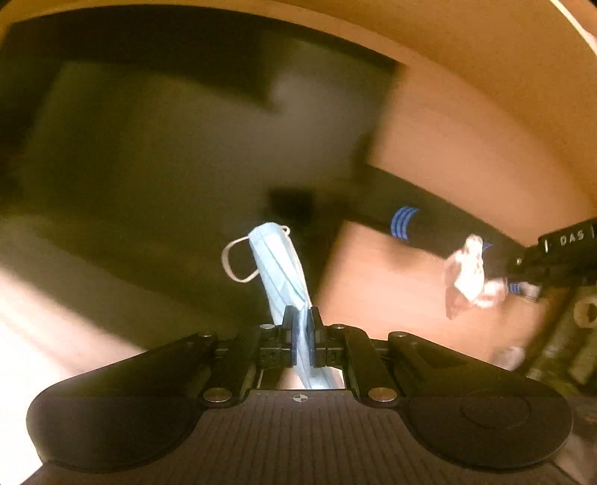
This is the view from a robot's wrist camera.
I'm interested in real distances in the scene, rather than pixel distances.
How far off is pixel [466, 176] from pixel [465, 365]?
0.391 metres
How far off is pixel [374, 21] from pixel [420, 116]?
0.158 metres
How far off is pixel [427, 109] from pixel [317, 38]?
0.182 metres
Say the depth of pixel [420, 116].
0.342 metres
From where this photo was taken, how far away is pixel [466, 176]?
0.366 metres
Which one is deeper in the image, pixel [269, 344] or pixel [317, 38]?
pixel [317, 38]
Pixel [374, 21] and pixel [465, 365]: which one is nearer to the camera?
pixel [465, 365]
